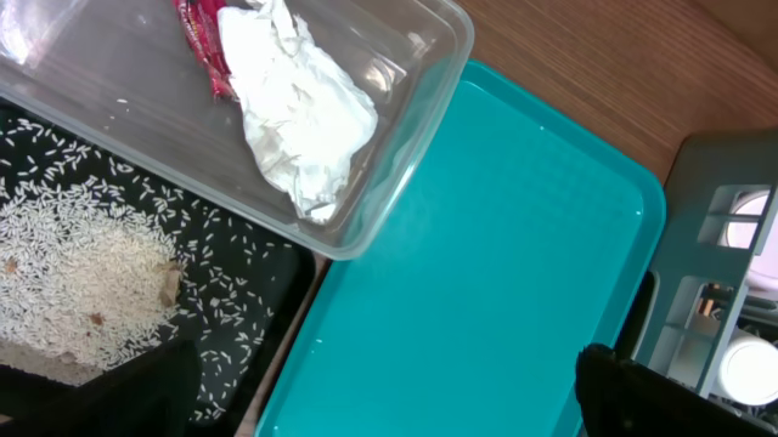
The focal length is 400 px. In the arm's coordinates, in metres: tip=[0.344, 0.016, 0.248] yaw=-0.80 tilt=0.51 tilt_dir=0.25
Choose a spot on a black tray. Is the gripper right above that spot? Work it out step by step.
Black tray: pixel (280, 272)
Spot straight below the gripper: (310, 252)
Gap right in the picture ≈ -0.025 m
Gap up in the picture ≈ -0.017 m
Picture right, in the arm's axes = (cos(yaw), sin(yaw)) = (cos(-0.80), sin(-0.80)) = (0.697, -0.717)
Picture up, in the arm's axes = (-sin(yaw), cos(yaw)) = (0.717, 0.697)
Move = gap right × picture right + gap up × picture up = -0.025 × (0.697, -0.717) + (-0.017) × (0.717, 0.697) = (-0.030, 0.006) m
New position = tip + move = (0.344, 0.016) + (-0.030, 0.006) = (0.314, 0.022) m
Length of the move = √((-0.030)² + 0.006²) = 0.031 m
Lined up (within 0.02 m)? 0.031 ≥ 0.02, so no
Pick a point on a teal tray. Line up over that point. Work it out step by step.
Teal tray: pixel (455, 319)
Spot straight below the gripper: (310, 252)
Gap right in the picture ≈ 0.137 m
Gap up in the picture ≈ -0.067 m
Picture right, in the arm's axes = (cos(yaw), sin(yaw)) = (cos(-0.80), sin(-0.80)) = (0.697, -0.717)
Picture up, in the arm's axes = (-sin(yaw), cos(yaw)) = (0.717, 0.697)
Move = gap right × picture right + gap up × picture up = 0.137 × (0.697, -0.717) + (-0.067) × (0.717, 0.697) = (0.047, -0.145) m
New position = tip + move = (0.344, 0.016) + (0.047, -0.145) = (0.391, -0.129) m
Length of the move = √(0.047² + (-0.145)²) = 0.152 m
Already lined up (within 0.02 m)? 0.152 ≥ 0.02, so no
